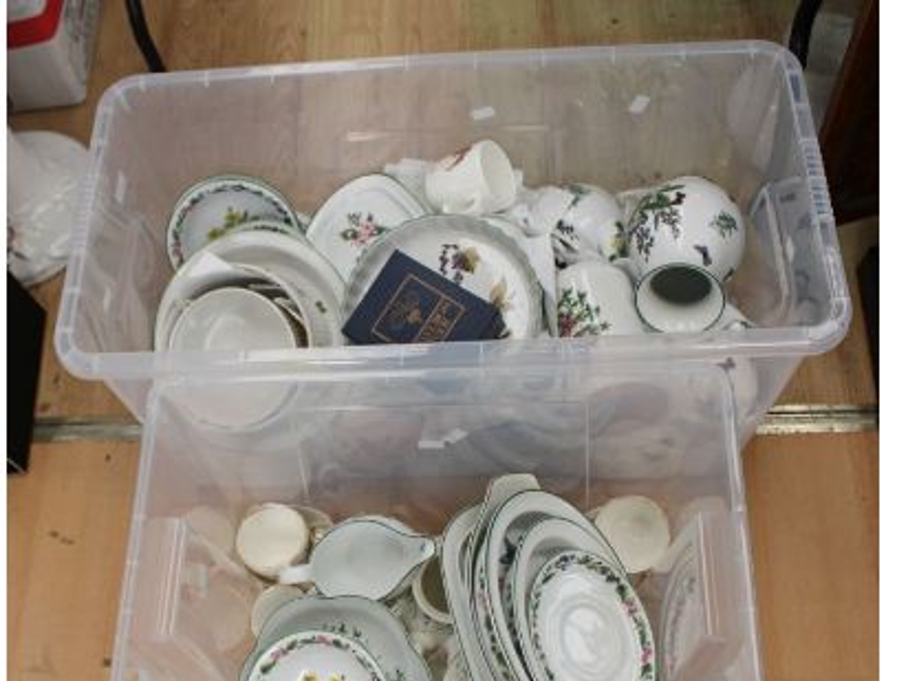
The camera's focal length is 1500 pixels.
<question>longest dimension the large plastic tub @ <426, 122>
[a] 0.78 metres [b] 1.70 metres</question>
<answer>[a] 0.78 metres</answer>
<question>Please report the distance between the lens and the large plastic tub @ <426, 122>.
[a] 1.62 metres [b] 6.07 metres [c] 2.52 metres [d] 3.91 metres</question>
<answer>[a] 1.62 metres</answer>
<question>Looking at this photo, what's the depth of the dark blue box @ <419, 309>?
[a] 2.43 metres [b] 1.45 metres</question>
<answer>[b] 1.45 metres</answer>
